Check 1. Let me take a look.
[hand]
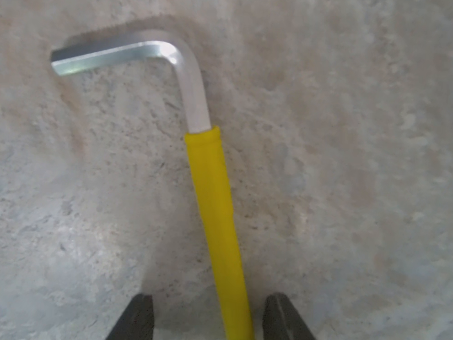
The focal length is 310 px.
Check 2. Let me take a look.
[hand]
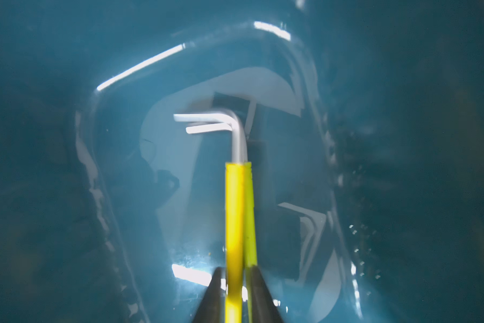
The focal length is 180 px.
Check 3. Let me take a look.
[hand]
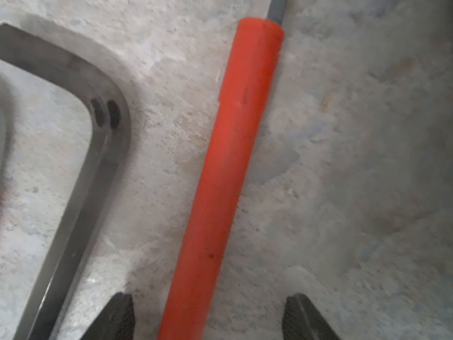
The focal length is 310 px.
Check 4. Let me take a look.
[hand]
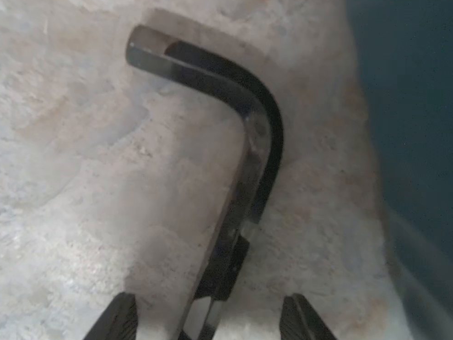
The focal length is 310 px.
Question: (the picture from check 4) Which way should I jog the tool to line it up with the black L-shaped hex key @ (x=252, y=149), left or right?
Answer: My answer: right.

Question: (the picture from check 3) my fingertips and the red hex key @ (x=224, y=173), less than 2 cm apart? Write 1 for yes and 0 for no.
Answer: 0

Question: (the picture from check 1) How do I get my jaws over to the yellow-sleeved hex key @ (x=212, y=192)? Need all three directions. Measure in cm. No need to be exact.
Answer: It's 0 cm left, 4 cm up and 0 cm forward.

